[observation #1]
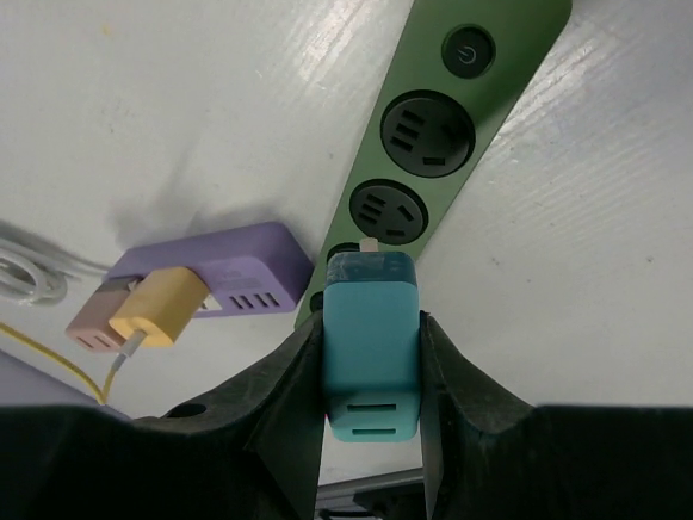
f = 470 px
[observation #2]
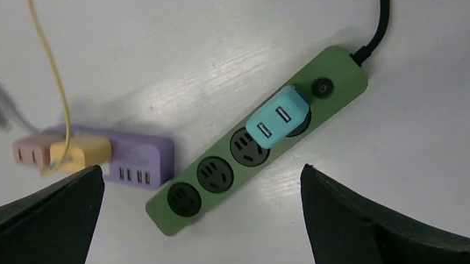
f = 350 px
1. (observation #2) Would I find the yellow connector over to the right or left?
left
